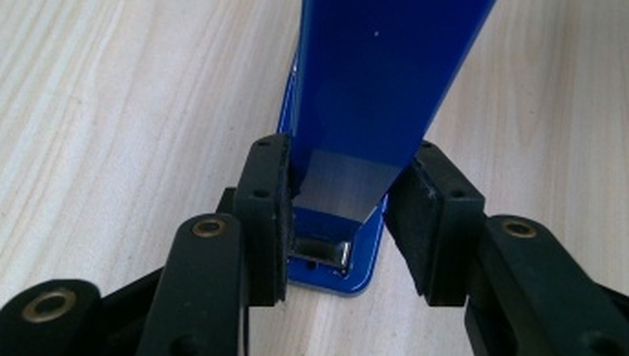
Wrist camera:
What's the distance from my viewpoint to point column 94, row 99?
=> 7.0 inches
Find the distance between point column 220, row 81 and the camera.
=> 7.3 inches
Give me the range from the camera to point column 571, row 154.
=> 7.4 inches
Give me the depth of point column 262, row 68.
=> 7.4 inches
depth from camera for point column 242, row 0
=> 7.8 inches
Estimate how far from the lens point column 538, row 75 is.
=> 7.9 inches
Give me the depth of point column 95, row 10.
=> 7.5 inches
